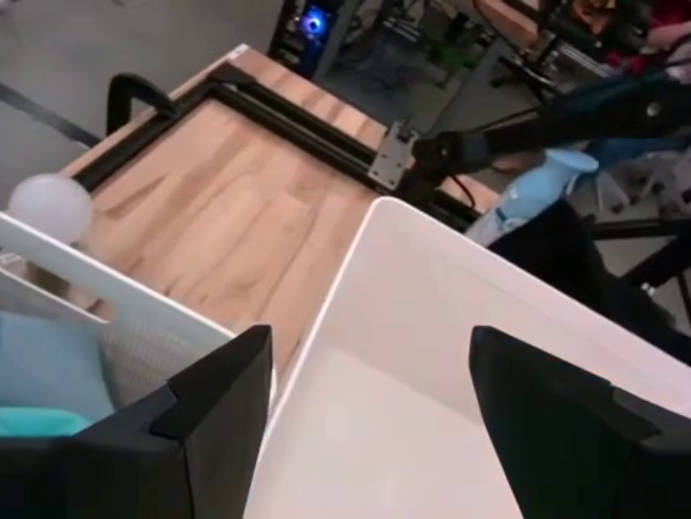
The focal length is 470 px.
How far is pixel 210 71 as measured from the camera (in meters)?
0.729

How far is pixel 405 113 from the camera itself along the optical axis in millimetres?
2405

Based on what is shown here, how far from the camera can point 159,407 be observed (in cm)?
6.5

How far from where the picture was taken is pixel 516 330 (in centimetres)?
43.3

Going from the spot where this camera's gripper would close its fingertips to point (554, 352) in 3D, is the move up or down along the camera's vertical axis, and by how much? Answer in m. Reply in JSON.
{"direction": "down", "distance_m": 0.066}

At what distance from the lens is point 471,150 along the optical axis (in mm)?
645

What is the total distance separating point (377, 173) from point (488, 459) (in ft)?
1.480

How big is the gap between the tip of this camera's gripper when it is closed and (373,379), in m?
0.406

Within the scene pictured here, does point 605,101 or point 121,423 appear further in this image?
point 605,101

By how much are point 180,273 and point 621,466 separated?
51.6 cm

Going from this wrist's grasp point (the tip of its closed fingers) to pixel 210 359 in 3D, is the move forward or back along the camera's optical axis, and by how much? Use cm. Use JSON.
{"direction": "back", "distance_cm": 2.7}

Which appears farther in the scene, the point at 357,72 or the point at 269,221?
the point at 357,72

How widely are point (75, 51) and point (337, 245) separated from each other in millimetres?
1735

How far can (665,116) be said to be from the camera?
1.502 ft

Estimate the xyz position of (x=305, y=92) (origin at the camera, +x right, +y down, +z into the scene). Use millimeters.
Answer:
(-72, -298, 833)

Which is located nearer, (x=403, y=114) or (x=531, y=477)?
(x=531, y=477)

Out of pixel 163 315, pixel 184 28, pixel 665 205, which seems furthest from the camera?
pixel 665 205

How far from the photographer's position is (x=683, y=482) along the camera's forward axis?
0.049 metres

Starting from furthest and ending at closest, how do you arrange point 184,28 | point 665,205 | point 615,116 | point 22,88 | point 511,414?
1. point 665,205
2. point 184,28
3. point 22,88
4. point 615,116
5. point 511,414

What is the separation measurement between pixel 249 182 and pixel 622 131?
1.484 feet

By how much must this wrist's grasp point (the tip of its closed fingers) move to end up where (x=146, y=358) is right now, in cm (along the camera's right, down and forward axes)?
(-13.4, 4.3, 18.3)

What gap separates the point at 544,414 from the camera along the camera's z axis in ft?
0.241

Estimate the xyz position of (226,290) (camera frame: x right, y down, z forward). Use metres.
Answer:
(-0.139, 0.036, 0.538)

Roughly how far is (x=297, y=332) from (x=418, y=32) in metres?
2.639

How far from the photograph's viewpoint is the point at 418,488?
453mm

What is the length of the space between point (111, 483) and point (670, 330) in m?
0.603

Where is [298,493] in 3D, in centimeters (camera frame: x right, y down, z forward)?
(-4.2, 20.6, 40.6)
